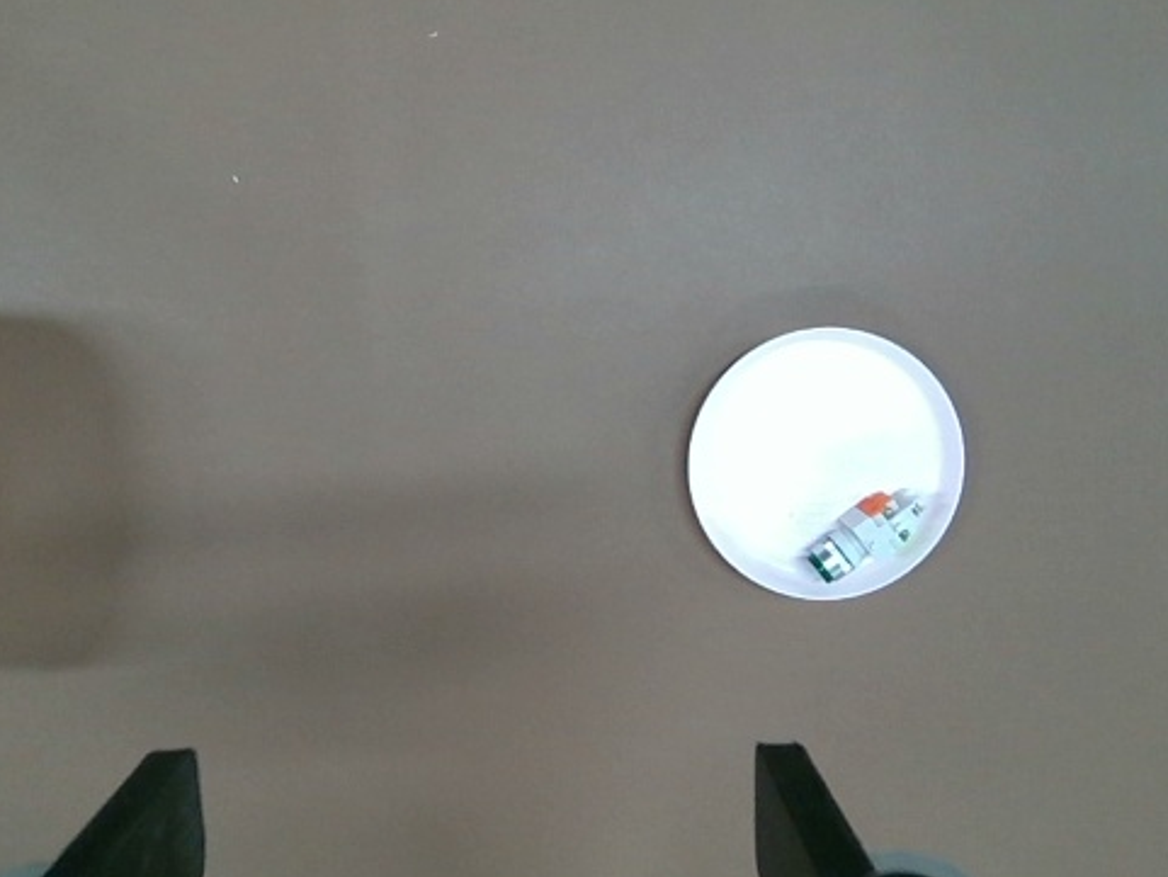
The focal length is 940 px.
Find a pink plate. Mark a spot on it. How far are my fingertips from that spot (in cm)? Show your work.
Where the fingertips would meet: pixel (477, 764), depth ≈ 16.4 cm
Pink plate: pixel (787, 455), depth ≈ 64.1 cm
Ahead = object depth - fingertip depth = 64.1 - 16.4 = 47.7 cm
Right of the fingertips ≈ 18.0 cm
Down from the fingertips ≈ -3.7 cm
Distance = √(ahead² + right² + down²) = √(47.7² + 18.0² + (-3.7)²) = 51.1 cm
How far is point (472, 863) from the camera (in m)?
0.683
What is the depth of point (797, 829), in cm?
12.3
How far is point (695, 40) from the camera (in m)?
0.627
